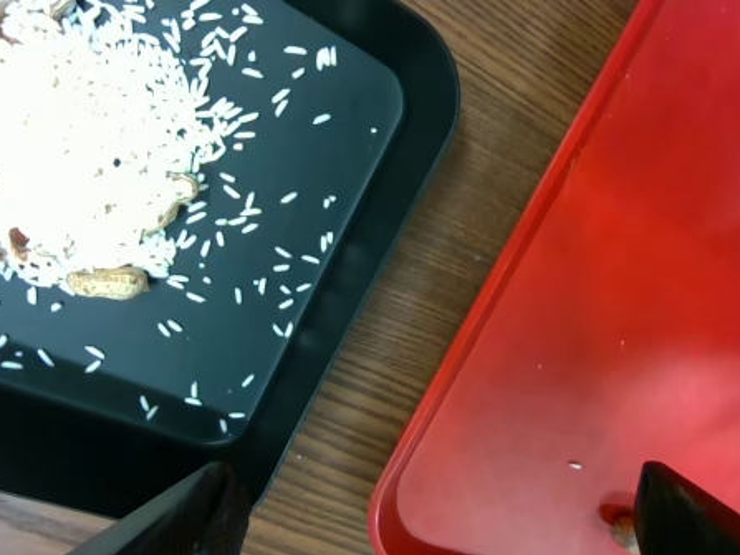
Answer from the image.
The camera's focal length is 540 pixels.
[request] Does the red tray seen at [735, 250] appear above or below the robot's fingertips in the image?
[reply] above
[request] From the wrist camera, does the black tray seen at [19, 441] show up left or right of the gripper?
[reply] left
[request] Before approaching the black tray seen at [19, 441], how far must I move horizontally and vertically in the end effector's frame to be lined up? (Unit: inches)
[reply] left 5.6 inches, down 2.0 inches
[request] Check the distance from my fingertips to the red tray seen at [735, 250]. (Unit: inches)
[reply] about 8.5 inches
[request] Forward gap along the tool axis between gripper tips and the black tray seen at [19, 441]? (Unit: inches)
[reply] about 2.8 inches
